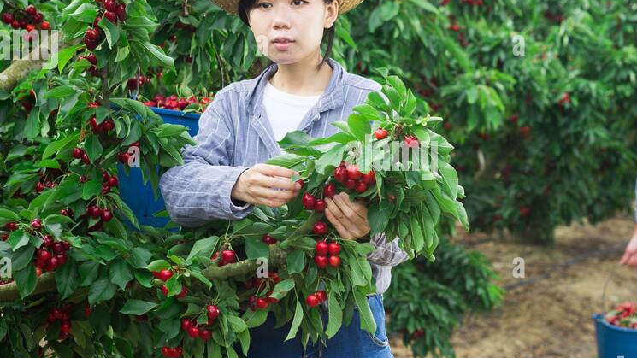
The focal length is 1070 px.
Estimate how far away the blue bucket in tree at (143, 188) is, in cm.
306.6
